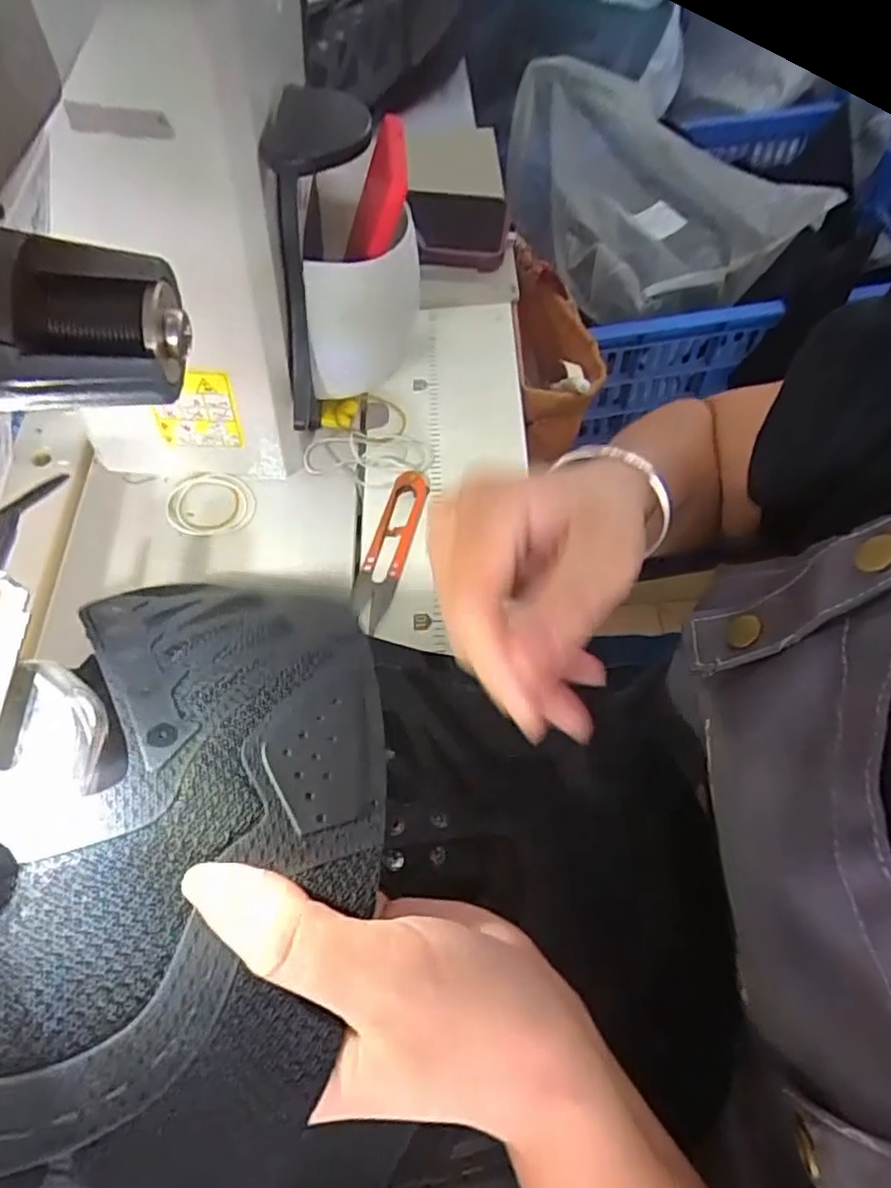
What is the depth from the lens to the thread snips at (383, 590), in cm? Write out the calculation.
Edge pixels: (421, 472), (363, 629)
True size parallel to the image plane ≈ 10.7 cm
Apparent size = sqrt((421 - 363)^2 + (629 - 472)^2) = 167 px
Focal length ≈ 670 px
Distance = focal length * true size / apparent size = 670 * 10.7 / 167 = 42.9 cm
